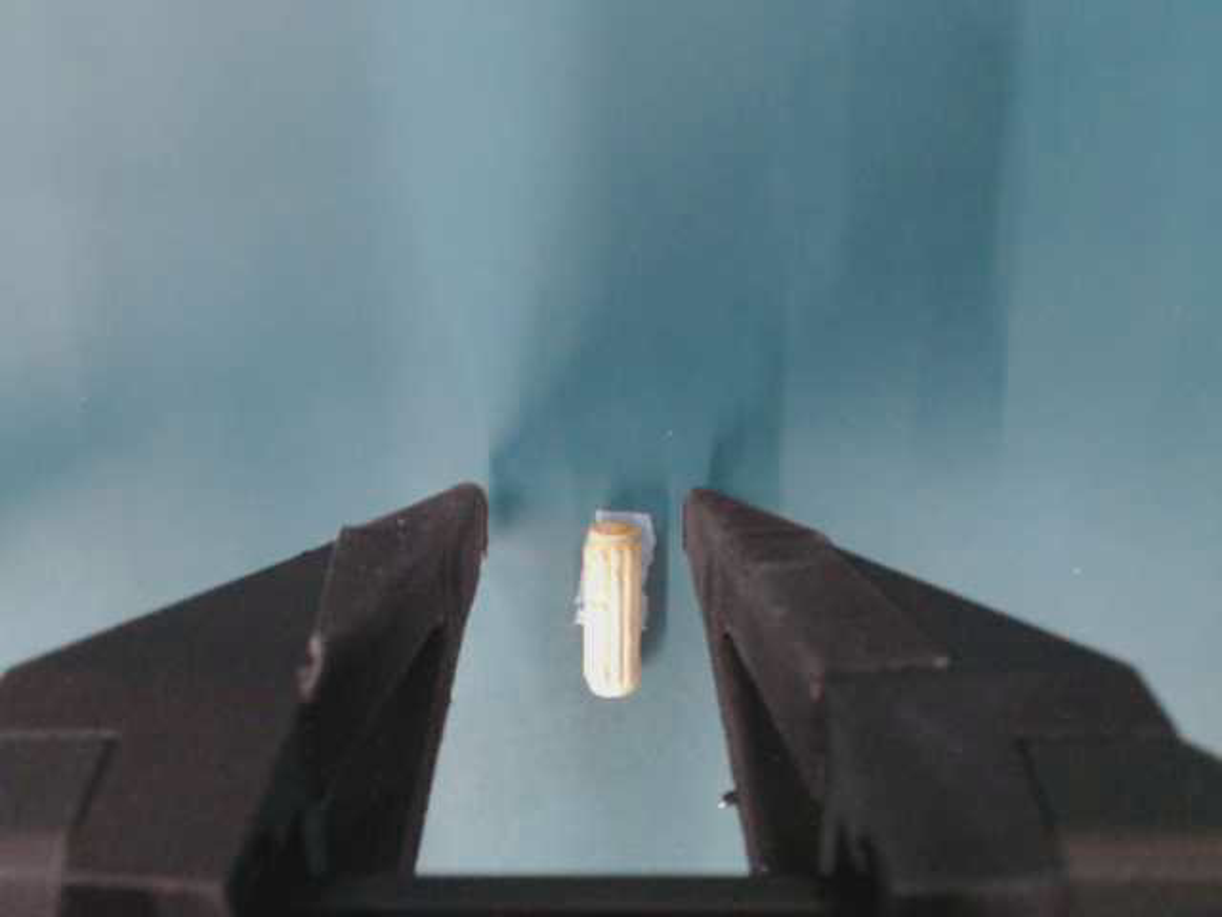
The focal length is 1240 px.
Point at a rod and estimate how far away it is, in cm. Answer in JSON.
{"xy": [611, 608], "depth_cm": 17.9}
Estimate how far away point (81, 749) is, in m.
0.080
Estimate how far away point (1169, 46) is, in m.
0.156
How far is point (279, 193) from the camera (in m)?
0.171
